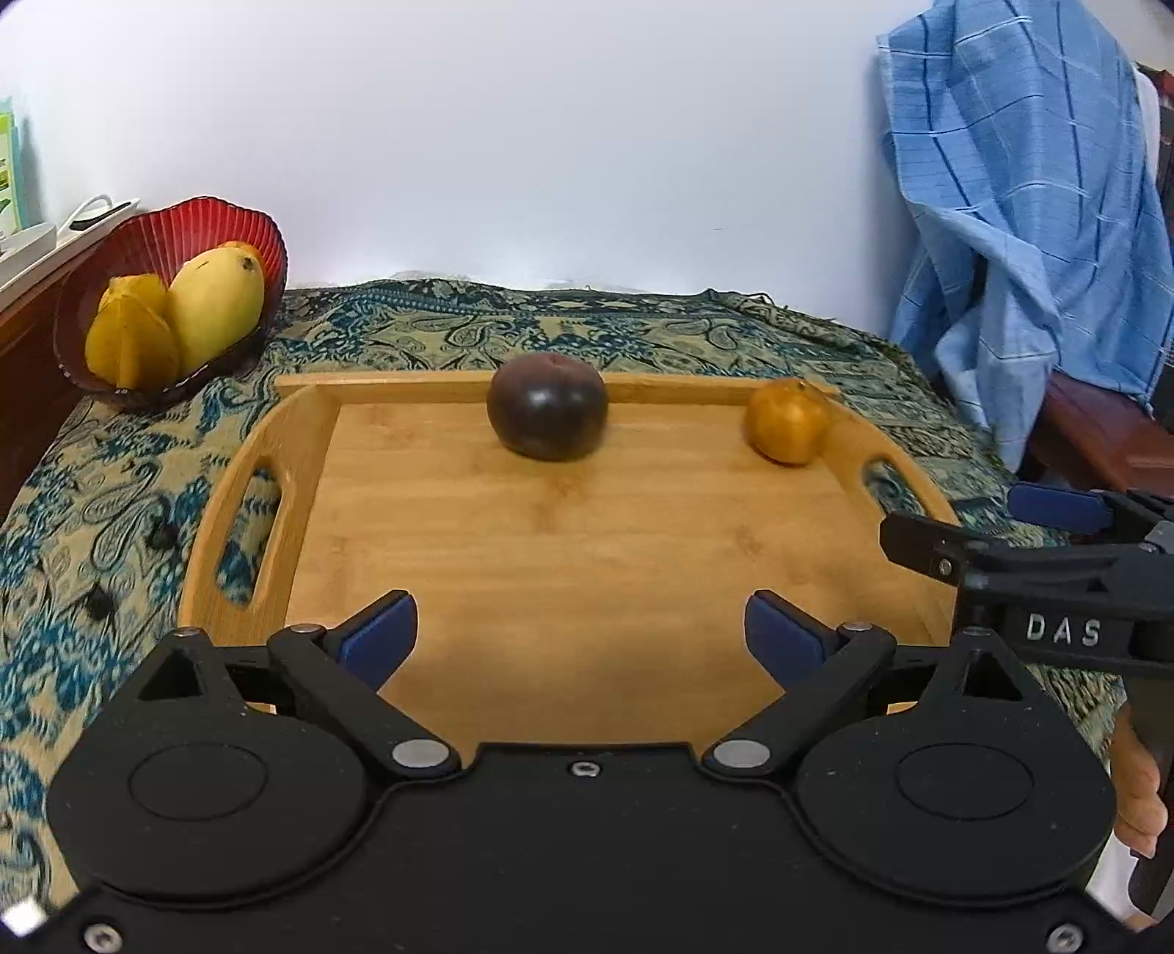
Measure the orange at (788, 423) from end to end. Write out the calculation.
True span ≈ 5.1 cm
Edges: (775, 463), (803, 380)
Apparent span = √((803 − 775)² + (463 − 380)²) = 88 px
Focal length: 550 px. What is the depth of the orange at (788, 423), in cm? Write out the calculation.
Distance = focal length × true span ÷ apparent span = 550 × 5.1 ÷ 88 = 31.9 cm
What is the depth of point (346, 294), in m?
0.429
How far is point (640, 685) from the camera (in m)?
0.201
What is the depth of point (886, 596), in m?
0.246
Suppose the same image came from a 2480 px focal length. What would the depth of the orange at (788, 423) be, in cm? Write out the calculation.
Distance = focal length × true span ÷ apparent span = 2480 × 5.1 ÷ 88 = 143.7 cm
